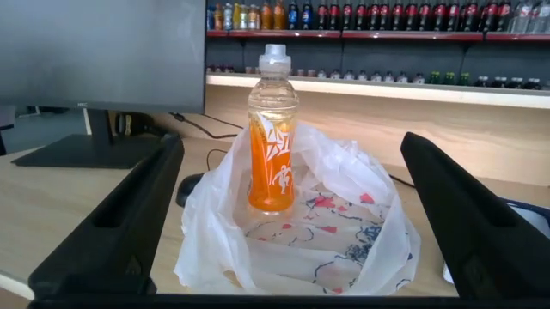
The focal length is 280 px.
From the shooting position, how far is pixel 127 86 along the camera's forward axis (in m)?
0.58

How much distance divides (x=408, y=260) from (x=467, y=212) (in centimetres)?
24.6

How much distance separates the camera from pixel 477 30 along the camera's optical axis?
153.7cm

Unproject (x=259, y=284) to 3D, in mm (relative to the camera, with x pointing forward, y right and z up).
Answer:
(242, -14, -112)

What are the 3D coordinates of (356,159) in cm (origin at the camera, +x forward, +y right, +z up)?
(47.0, 13.3, -0.8)

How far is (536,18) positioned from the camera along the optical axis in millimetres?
1473

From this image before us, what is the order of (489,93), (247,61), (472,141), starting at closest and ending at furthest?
(489,93) < (472,141) < (247,61)

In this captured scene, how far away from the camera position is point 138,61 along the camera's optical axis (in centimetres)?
58.0

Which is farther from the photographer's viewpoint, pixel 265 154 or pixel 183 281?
pixel 265 154

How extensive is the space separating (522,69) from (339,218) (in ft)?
6.42

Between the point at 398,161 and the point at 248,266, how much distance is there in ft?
1.55

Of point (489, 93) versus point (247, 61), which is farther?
point (247, 61)

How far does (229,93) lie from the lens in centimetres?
67.8

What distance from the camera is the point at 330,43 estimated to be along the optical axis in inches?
75.13

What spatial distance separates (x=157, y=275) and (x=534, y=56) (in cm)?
223.0

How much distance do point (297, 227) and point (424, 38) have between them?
1624 millimetres

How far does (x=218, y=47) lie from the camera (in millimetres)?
2305

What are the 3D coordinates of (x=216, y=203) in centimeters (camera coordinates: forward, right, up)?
(30.3, -6.3, -5.3)

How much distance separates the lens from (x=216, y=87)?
0.68 metres

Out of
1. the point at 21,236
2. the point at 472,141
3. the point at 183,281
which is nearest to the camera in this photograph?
the point at 183,281

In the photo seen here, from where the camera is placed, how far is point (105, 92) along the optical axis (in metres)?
0.59

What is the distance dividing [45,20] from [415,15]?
1679 mm
